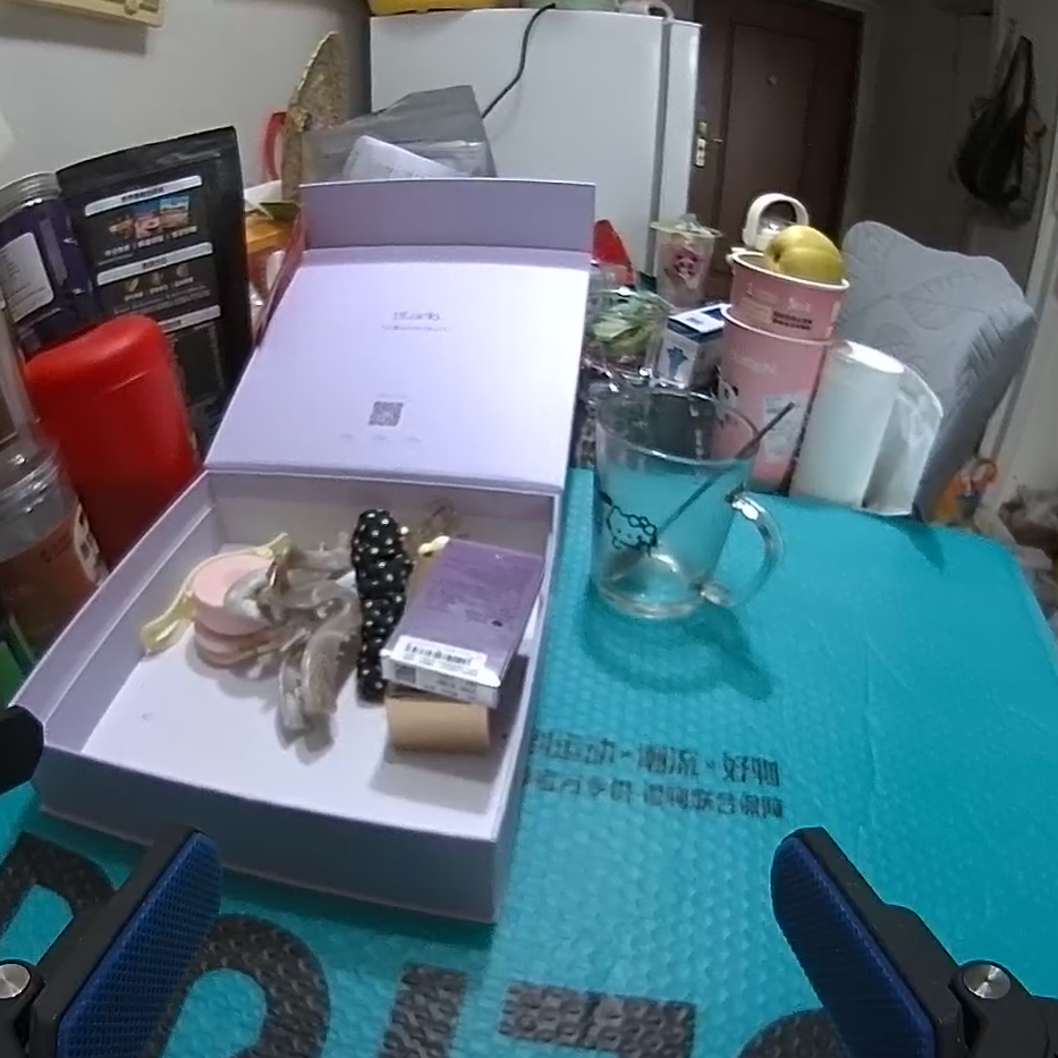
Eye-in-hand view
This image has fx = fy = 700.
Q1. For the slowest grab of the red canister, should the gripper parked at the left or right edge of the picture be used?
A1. Right.

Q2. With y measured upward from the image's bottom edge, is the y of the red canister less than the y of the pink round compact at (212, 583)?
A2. No.

